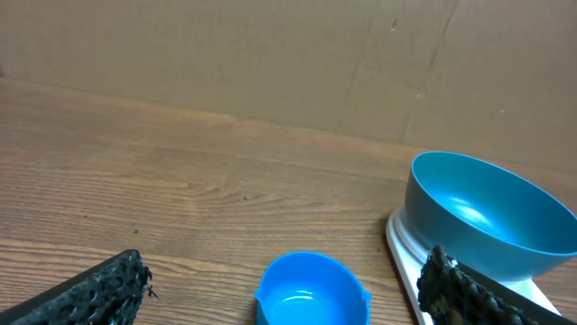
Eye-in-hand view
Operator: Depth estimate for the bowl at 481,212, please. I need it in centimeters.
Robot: The depth is 36.9 cm.
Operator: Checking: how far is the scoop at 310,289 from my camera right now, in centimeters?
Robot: Depth: 26.8 cm.
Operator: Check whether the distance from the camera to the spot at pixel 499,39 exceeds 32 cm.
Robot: Yep
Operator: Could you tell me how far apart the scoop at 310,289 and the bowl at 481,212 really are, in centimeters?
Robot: approx 25.2 cm
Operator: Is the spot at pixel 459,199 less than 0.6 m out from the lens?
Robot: Yep
